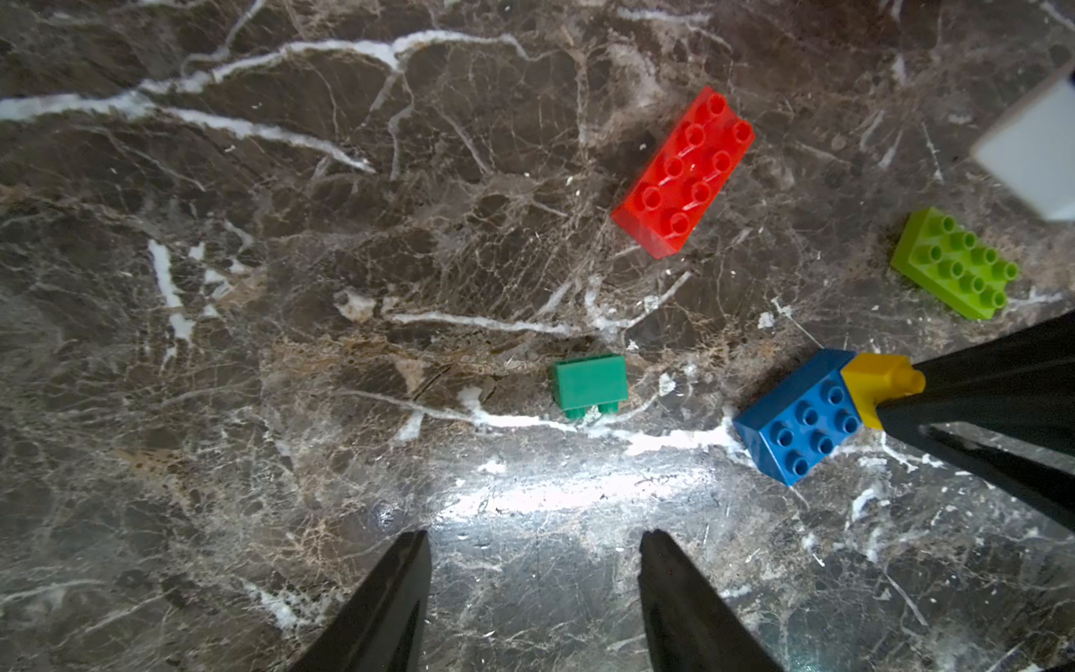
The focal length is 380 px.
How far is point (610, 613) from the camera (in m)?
0.191
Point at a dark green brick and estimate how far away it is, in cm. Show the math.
Position in the image: (587, 381)
Opposite edges: (553, 393), (627, 381)
Apparent size = sqrt((627 - 553)**2 + (393 - 381)**2) = 75 px
True size ~ 3.4 cm
Distance = focal length * true size / apparent size = 380 * 3.4 / 75 = 17.2 cm
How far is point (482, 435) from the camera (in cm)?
17.6
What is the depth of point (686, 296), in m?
0.189
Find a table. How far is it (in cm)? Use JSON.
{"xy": [233, 290], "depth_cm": 15.6}
